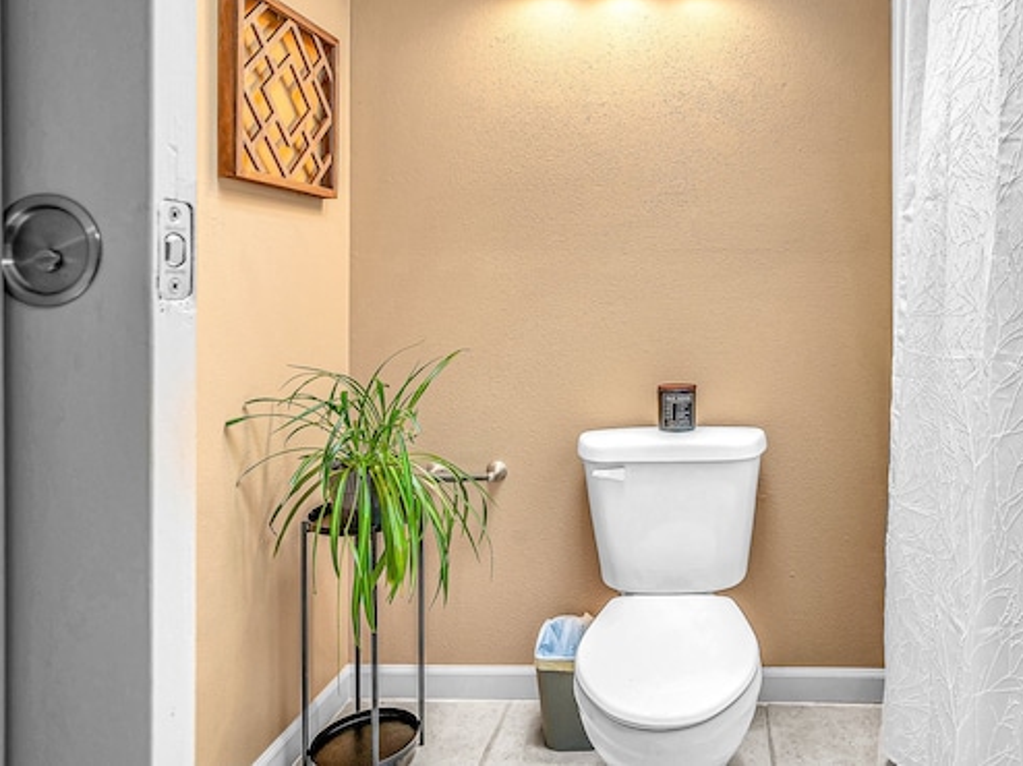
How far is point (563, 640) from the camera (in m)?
2.314
